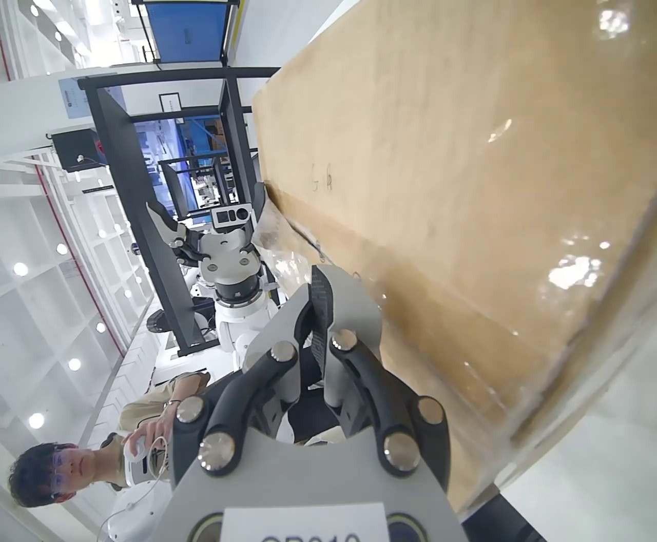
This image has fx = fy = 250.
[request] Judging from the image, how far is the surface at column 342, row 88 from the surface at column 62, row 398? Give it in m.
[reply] 5.071
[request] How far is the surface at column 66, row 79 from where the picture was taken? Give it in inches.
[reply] 91.6
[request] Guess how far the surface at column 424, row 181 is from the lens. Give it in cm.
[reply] 8.4
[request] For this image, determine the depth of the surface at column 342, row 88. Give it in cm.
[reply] 11.0
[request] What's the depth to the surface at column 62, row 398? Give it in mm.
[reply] 3126
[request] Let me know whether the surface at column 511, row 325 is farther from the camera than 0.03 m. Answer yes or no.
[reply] Yes.
